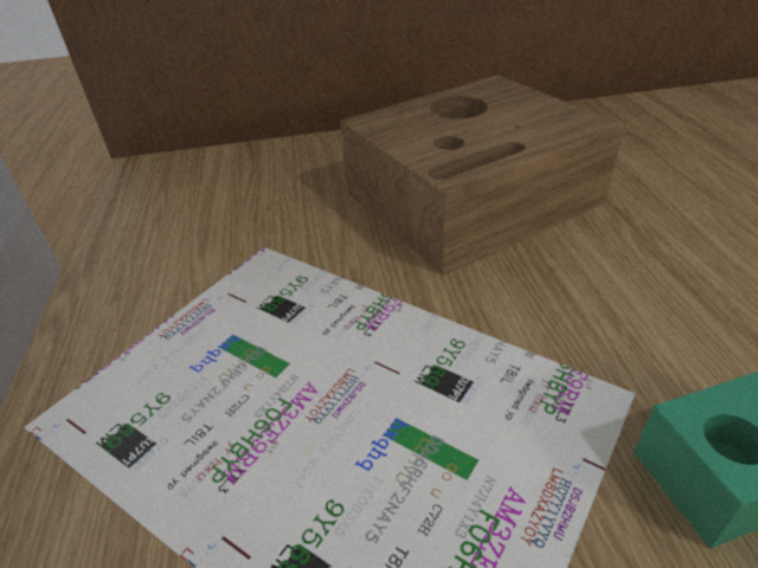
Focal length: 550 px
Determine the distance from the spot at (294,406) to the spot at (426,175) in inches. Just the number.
7.2
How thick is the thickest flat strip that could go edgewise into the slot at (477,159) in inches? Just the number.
0.7
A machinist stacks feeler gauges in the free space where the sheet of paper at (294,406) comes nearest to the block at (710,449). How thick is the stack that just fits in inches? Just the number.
0.4
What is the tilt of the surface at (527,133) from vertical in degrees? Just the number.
90
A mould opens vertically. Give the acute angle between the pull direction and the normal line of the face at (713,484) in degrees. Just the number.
89
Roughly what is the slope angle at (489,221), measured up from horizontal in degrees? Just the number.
90
